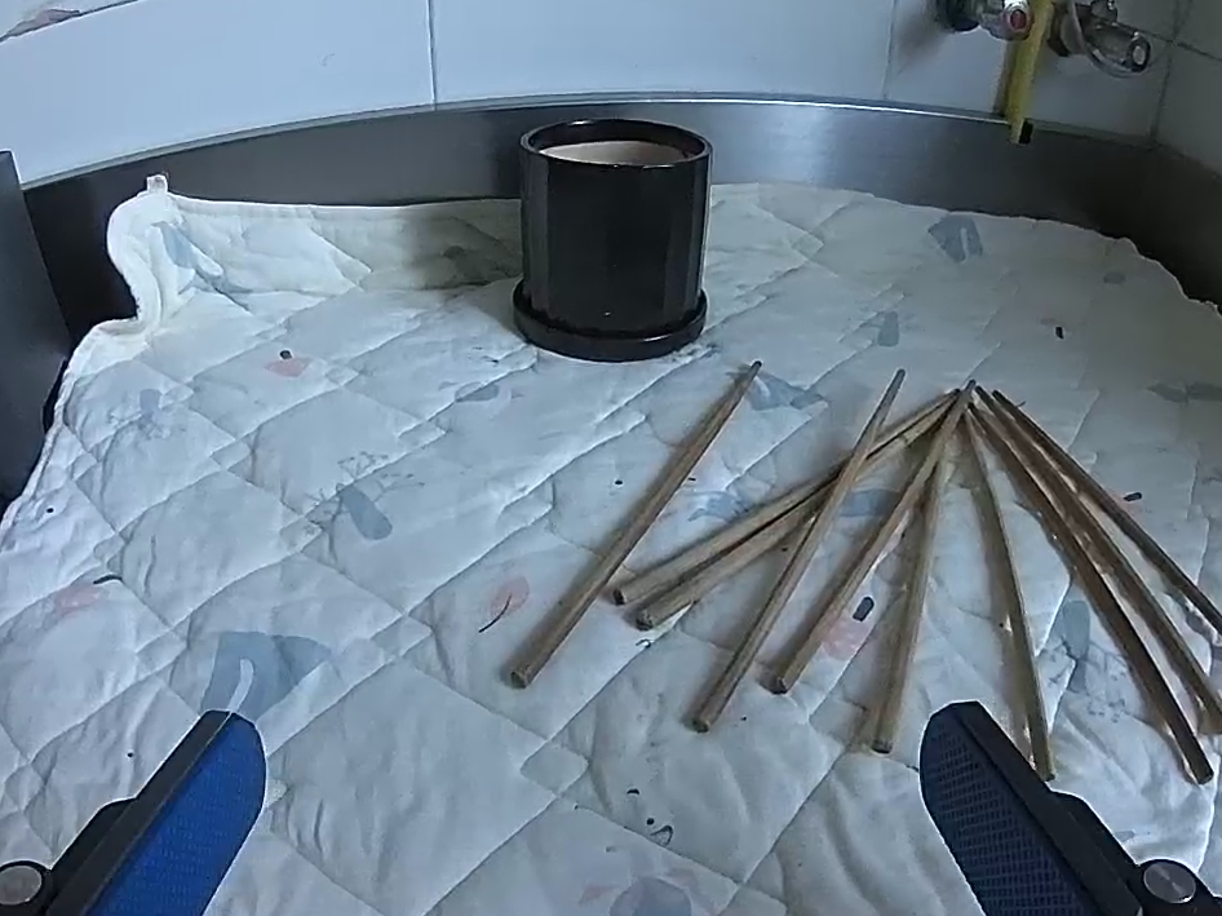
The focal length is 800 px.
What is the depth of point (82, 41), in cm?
37.7
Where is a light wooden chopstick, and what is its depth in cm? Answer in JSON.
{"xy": [1115, 507], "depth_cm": 32.0}
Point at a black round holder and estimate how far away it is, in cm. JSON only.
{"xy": [612, 191], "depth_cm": 37.2}
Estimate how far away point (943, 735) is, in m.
0.103
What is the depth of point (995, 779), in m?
0.085
